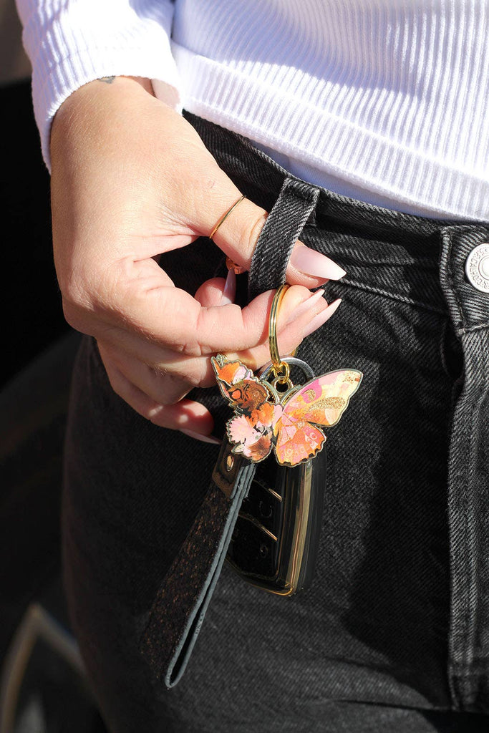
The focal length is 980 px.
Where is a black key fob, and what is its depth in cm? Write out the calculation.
Pixel: (279, 526)
Endpoints: (263, 589), (296, 466)
Size in pixels = sqrt((296 - 263)**2 + (589 - 466)**2) = 127 px
Physical size ~ 4.6 cm
Distance = focal length * physical size / size in pixels = 980 * 4.6 / 127 = 35.5 cm
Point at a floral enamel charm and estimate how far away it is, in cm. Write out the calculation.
Pixel: (281, 404)
Endpoints: (223, 396), (344, 409)
Size in pixels = sqrt((344 - 223)**2 + (409 - 396)**2) = 122 px
Physical size ~ 4.2 cm
Distance = focal length * physical size / size in pixels = 980 * 4.2 / 122 = 33.7 cm
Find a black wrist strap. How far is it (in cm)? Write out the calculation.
Pixel: (195, 572)
Endpoints: (155, 677), (239, 457)
Size in pixels = sqrt((239 - 155)**2 + (677 - 457)**2) = 235 px
Physical size ~ 8.5 cm
Distance = focal length * physical size / size in pixels = 980 * 8.5 / 235 = 35.4 cm
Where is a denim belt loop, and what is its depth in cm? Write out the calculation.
Pixel: (280, 235)
Endpoints: (250, 299), (303, 182)
Size in pixels = sqrt((303 - 250)**2 + (299 - 182)**2) = 128 px
Physical size ~ 4.4 cm
Distance = focal length * physical size / size in pixels = 980 * 4.4 / 128 = 33.7 cm
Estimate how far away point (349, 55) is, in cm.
33.7
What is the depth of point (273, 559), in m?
0.36
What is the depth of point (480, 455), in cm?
33.1
